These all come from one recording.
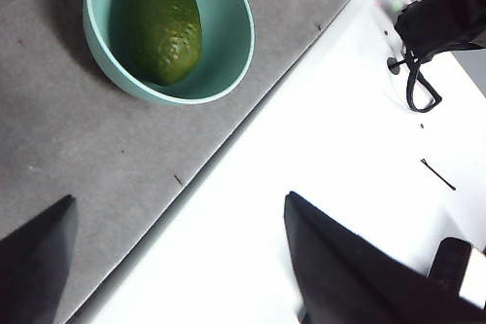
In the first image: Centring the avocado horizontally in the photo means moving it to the right.
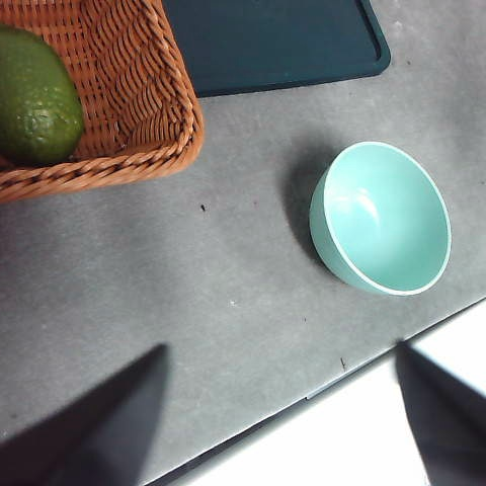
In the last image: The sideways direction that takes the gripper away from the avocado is right.
